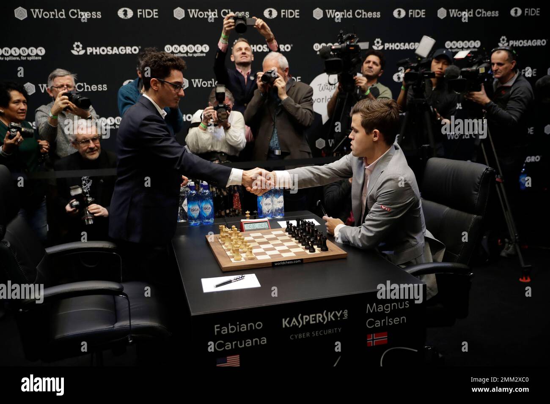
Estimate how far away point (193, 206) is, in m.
2.865
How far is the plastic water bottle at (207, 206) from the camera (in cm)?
288.9
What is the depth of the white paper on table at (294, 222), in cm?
271.3
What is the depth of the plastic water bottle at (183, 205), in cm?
319.7
